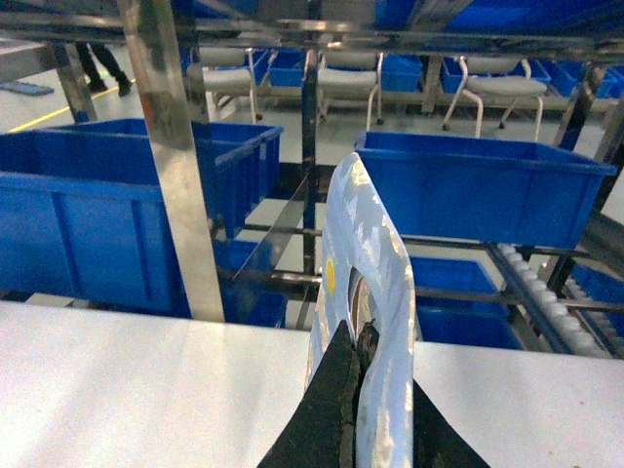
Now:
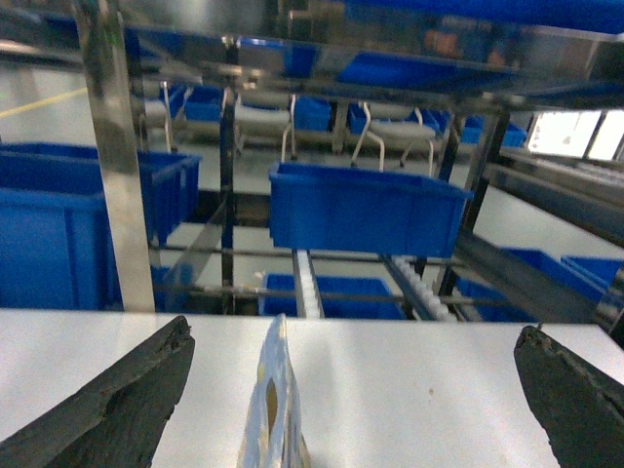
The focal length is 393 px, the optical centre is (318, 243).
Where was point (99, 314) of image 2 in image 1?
[166, 320]
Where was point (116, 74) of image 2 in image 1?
[165, 41]
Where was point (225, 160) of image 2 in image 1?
[307, 129]
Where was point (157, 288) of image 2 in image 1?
[226, 294]
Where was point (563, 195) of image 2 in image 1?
out of view
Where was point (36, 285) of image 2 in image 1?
[109, 278]
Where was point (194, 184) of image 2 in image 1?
[275, 158]
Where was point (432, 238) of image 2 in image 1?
[552, 224]
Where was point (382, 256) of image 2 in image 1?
[486, 243]
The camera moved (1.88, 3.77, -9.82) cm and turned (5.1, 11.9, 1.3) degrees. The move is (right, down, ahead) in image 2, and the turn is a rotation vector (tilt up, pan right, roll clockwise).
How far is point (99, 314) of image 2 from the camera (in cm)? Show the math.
Match in image 1: (166, 320)
Lens distortion: small
Corrected for the turn = (166, 320) rotated by (-5.1, -11.9, -1.3) degrees = (60, 373)
Disparity in y = 373 - 314 = 59 px
Pixels from centre = 373 - 243 = 130 px
Depth = (focal length · move down - pixels from centre · move ahead) / disparity = (393 · 3.77 - 130 · (-9.82)) / 59 = (1481.61 - (-1276.6)) / 59 = 2758.21 / 59 = 46.7 cm
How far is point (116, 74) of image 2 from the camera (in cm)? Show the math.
Match in image 1: (165, 41)
Lens distortion: small
Corrected for the turn = (165, 41) rotated by (-5.1, -11.9, -1.3) degrees = (66, 69)
Disparity in x = 66 - 116 = -50 px
Pixels from centre = 66 - 318 = -252 px
Depth = (focal length · move right - pixels from centre · move ahead) / disparity = (393 · 1.88 - (-252) · (-9.82)) / (-50) = (738.84 - 2474.64) / (-50) = -1735.8 / (-50) = 34.7 cm
